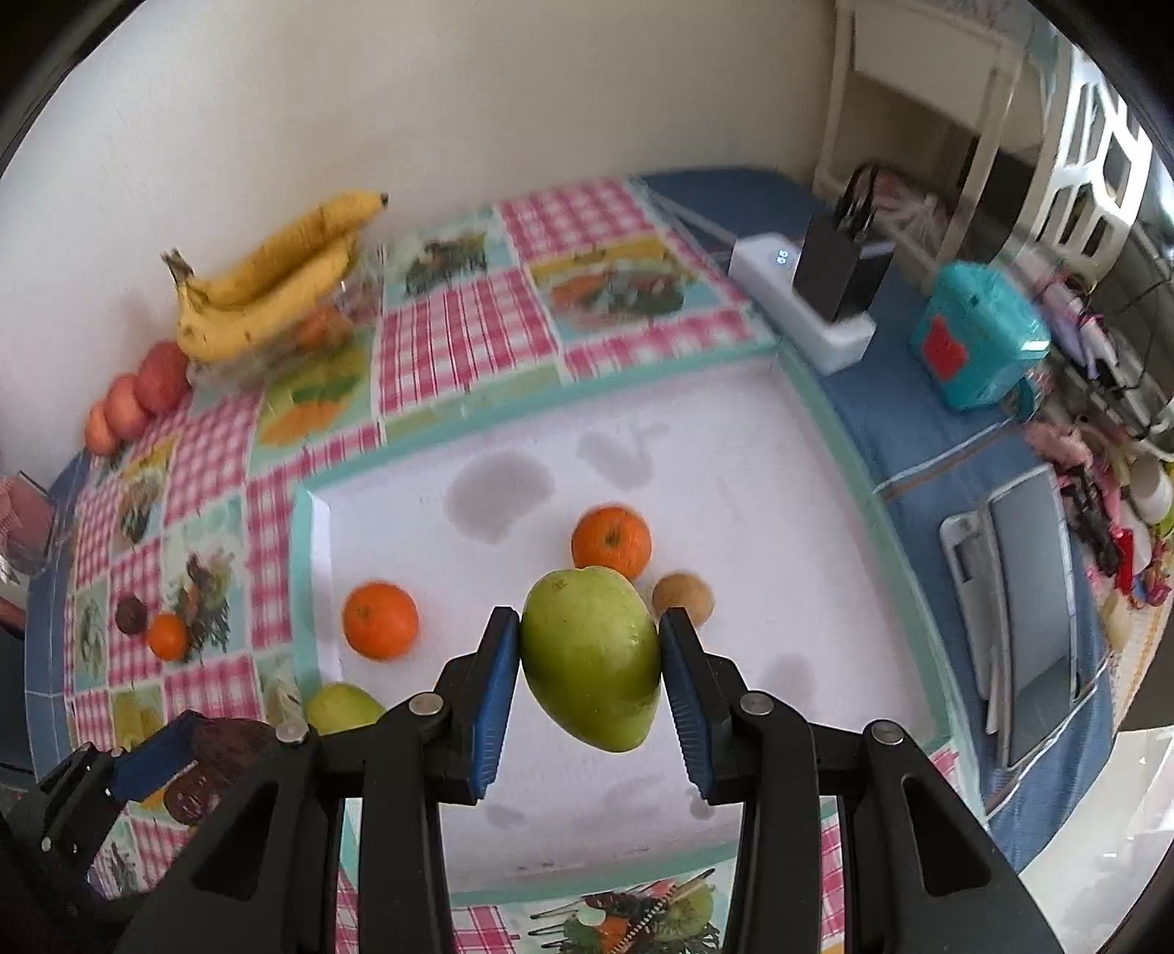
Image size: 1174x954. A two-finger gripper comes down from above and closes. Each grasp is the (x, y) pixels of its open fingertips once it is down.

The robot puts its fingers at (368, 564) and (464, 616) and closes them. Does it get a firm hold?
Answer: No

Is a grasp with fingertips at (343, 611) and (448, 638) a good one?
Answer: Yes

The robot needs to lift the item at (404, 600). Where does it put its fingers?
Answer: [[337, 633], [457, 616]]

